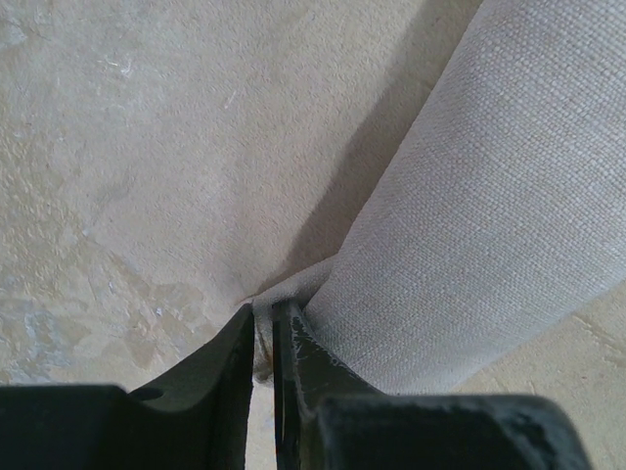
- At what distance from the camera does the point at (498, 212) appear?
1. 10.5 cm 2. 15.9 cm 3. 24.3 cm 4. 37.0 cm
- 1
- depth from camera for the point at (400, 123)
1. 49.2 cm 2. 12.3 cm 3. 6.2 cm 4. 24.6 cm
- 2
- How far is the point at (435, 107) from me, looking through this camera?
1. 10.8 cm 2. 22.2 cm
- 1
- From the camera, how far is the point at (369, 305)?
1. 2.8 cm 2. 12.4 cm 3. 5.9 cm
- 2
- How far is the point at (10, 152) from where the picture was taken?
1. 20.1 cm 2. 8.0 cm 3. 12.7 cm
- 3
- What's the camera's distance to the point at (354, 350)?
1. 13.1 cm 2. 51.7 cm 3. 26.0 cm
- 1
